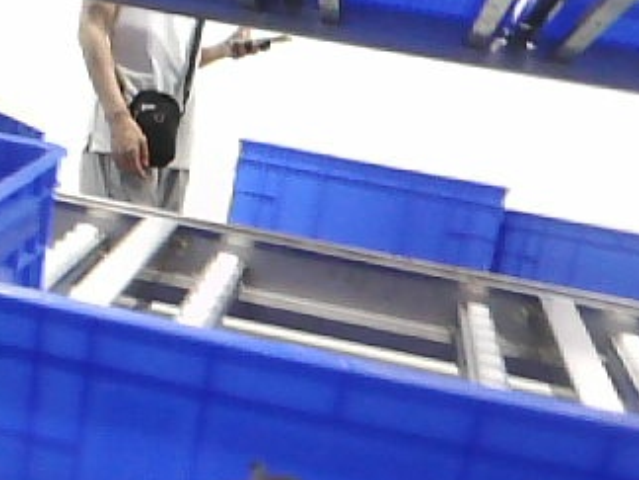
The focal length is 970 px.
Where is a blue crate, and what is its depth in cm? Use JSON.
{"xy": [288, 192], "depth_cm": 156.5}
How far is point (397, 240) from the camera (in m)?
1.558
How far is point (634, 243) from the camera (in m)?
1.819
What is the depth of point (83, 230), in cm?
117.6
